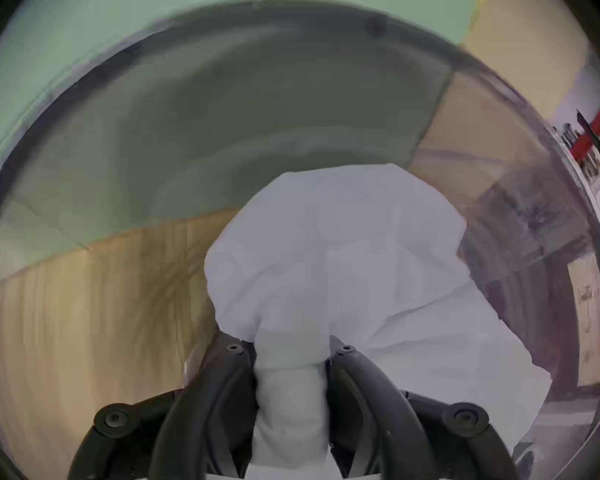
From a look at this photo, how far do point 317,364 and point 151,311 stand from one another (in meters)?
0.148

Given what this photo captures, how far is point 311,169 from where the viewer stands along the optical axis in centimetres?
17.3

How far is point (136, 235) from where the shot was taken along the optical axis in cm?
16.6

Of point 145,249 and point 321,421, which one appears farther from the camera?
point 145,249

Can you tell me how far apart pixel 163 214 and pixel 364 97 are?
0.670ft

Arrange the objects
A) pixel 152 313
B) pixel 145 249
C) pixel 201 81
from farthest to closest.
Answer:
pixel 145 249 → pixel 152 313 → pixel 201 81

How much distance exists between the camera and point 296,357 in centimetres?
8.0

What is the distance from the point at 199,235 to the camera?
0.171 meters

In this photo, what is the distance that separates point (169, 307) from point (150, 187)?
0.343 feet

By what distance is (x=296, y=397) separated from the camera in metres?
0.068

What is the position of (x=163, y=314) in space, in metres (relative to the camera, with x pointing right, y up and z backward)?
(-0.113, -0.061, -0.140)

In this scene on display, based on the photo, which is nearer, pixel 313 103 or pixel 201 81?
pixel 201 81

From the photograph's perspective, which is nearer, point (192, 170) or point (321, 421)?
point (321, 421)

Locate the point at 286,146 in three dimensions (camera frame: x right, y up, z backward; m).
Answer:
(-0.010, 0.072, -0.148)

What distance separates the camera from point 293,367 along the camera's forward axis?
0.250 feet

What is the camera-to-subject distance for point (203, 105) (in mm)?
103

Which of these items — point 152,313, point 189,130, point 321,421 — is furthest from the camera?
point 152,313

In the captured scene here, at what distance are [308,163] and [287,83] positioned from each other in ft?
0.237

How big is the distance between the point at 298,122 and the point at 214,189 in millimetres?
93

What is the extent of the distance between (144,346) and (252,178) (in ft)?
0.570

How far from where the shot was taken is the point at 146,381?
0.113 m

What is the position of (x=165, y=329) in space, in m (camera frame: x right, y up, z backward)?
(-0.110, -0.072, -0.135)

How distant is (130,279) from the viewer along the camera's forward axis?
0.488 ft
